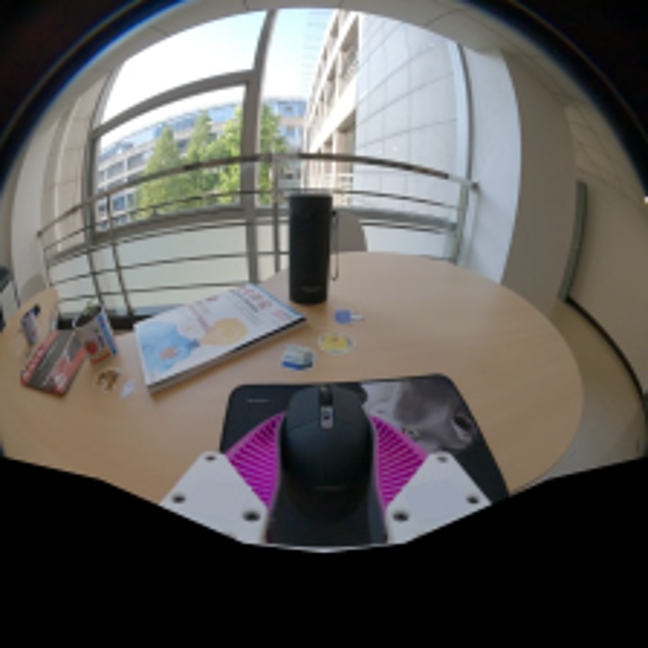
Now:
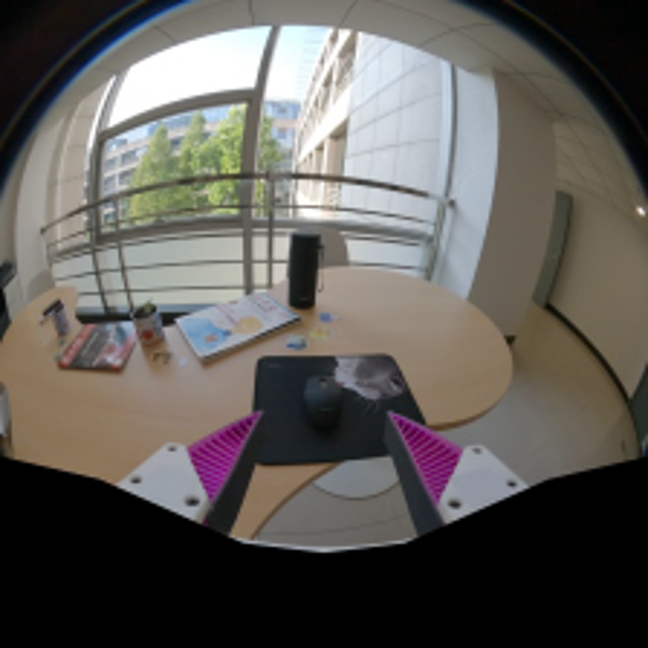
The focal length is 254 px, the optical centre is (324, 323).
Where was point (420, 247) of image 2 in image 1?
[443, 235]
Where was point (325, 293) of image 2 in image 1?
[341, 282]
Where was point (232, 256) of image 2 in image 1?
[235, 248]
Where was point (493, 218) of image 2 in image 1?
[522, 201]
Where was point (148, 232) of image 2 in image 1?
[144, 228]
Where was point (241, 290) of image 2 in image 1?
[246, 287]
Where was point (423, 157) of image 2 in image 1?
[440, 140]
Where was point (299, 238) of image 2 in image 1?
[301, 198]
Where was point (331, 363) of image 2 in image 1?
[355, 394]
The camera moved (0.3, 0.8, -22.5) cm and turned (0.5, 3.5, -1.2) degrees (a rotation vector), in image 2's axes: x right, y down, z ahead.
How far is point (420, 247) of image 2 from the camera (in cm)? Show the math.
Match in image 1: (443, 235)
Lens distortion: too large to triangulate
Depth by eye ≈ 202.9 cm
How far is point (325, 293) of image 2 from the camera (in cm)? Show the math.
Match in image 1: (341, 282)
Lens distortion: small
With the camera's turn undone = (341, 282) rotated by (-0.5, -3.5, 1.2) degrees = (326, 285)
Shift in y = 285 − 293 = -8 px, too small to triangulate
Depth by eye ≈ 82.0 cm
